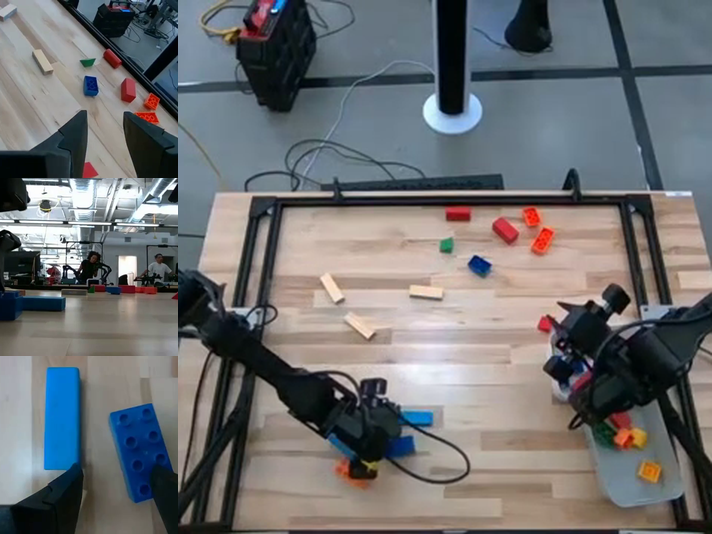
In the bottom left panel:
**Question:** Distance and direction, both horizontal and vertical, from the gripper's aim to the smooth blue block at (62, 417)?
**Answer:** Adjust 3.7 cm to the left and 3.3 cm up.

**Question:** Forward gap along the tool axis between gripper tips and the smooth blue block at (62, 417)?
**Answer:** The smooth blue block at (62, 417): 2.0 cm.

